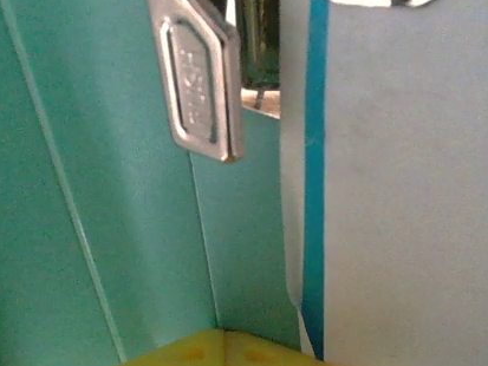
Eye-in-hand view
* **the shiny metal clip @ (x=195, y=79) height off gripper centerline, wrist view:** Up 5.9 cm
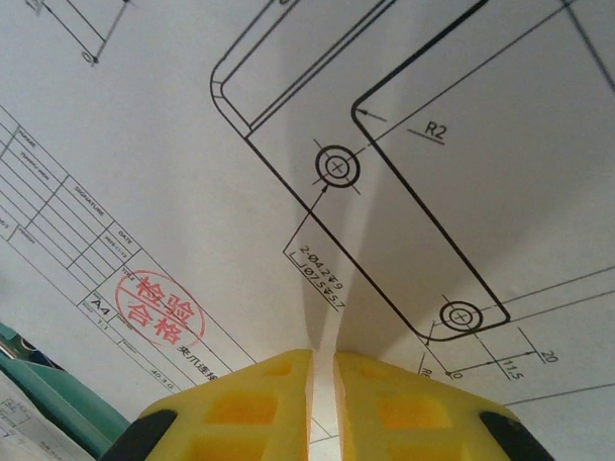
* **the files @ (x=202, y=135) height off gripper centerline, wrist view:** Up 5.5 cm
